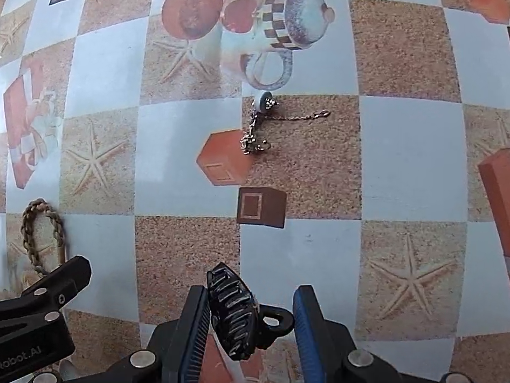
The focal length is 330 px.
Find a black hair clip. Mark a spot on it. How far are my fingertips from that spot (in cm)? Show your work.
Where the fingertips would meet: at (252, 305), depth ≈ 12.9 cm
Black hair clip: at (245, 323), depth ≈ 11.3 cm
Forward = object depth − fingertip depth = 11.3 − 12.9 = -1.6 cm
Right of the fingertips ≈ -0.3 cm
Down from the fingertips ≈ 0.2 cm
Total distance = √(forward² + right² + down²) = √((-1.6)² + (-0.3)² + 0.2²) = 1.6 cm
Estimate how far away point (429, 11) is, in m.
0.156
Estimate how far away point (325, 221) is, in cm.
17.3
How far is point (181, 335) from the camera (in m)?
0.089
